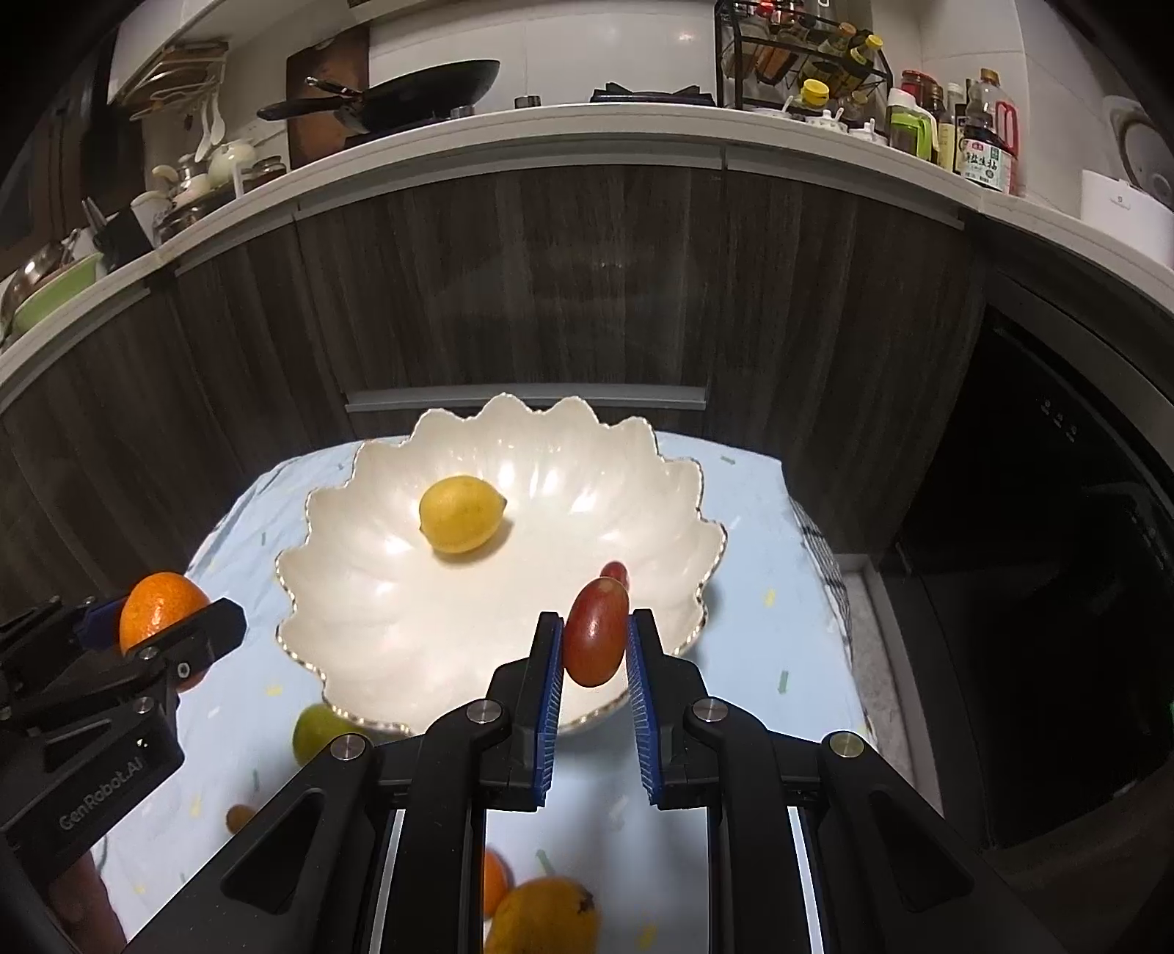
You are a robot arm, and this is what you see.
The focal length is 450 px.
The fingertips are 14 centimetres off the table.
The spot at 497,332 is 5 centimetres above the table.
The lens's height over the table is 25 centimetres.
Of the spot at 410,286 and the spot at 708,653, the spot at 410,286 is higher.
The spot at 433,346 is 4 centimetres above the table.
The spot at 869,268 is 13 centimetres above the table.
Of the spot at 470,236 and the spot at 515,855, the spot at 470,236 is higher.
